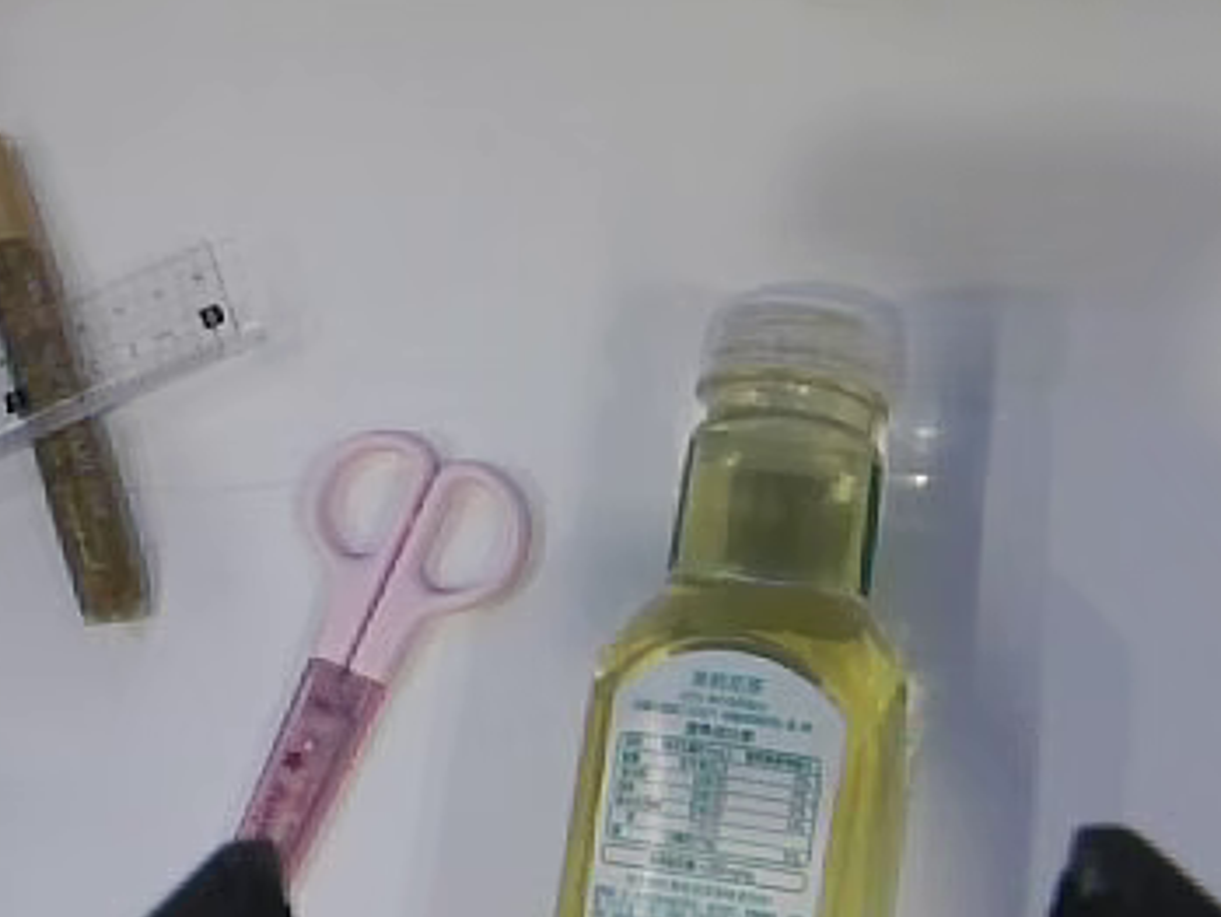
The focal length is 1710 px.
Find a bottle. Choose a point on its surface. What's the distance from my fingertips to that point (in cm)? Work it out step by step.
Where the fingertips would meet: at (662, 883), depth ≈ 12.1 cm
Bottle: at (725, 908), depth ≈ 30.1 cm
Ahead = object depth - fingertip depth = 30.1 - 12.1 = 18.0 cm
Right of the fingertips ≈ 0.9 cm
Down from the fingertips ≈ 4.2 cm
Straight-line distance = √(ahead² + right² + down²) = √(18.0² + 0.9² + 4.2²) = 18.5 cm
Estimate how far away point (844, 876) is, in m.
0.303
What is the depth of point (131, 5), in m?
0.439
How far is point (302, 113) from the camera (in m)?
0.423
